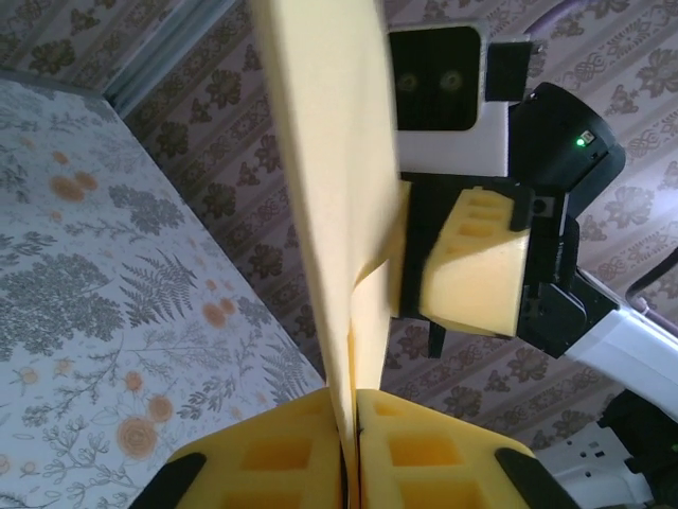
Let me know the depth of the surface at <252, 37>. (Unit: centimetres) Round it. 69 cm.
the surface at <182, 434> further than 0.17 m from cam Yes.
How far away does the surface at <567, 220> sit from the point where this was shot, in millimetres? 252 mm.
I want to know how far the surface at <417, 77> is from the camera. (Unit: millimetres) 173 mm.
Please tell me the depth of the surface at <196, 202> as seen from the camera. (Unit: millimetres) 773 mm.
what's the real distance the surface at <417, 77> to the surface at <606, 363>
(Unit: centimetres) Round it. 27 cm.
